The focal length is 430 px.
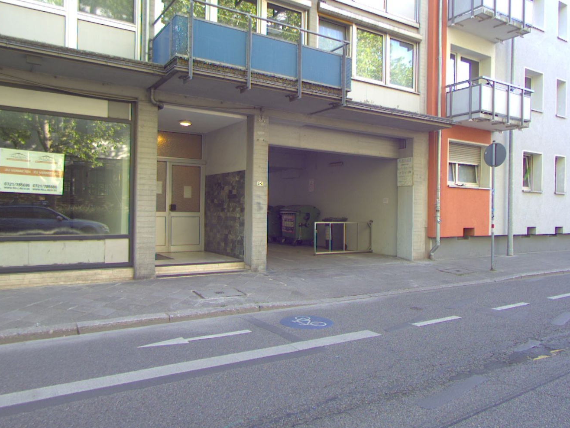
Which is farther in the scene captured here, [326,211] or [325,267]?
[326,211]

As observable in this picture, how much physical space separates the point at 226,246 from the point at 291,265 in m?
1.63

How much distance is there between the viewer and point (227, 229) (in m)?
10.1

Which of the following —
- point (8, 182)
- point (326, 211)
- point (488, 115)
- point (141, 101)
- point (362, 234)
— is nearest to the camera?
point (8, 182)

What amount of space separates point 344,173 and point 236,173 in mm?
5885

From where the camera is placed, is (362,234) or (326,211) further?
(326,211)

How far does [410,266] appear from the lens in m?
10.9

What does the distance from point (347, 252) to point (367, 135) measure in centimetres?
330

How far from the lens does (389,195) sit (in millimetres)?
13255

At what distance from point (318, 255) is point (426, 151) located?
14.1 feet

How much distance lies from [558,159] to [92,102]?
16738mm

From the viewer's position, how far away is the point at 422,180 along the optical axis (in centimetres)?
1270

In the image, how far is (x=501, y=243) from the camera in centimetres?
1508

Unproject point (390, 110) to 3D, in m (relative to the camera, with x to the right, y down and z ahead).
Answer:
(2.51, -2.39, 10.48)

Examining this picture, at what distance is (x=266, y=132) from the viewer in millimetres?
10233

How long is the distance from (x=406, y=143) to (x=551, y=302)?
19.6ft

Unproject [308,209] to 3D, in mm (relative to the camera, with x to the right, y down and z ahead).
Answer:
(826, -160, 15497)

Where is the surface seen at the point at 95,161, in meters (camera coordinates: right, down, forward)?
(-4.98, -1.31, 10.84)

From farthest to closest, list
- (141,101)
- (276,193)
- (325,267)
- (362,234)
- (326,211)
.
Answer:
(276,193), (326,211), (362,234), (325,267), (141,101)

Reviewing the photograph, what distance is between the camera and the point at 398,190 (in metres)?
12.8

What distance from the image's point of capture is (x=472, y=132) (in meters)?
13.7

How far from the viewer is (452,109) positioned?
41.4 feet

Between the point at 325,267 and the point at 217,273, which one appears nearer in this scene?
the point at 217,273
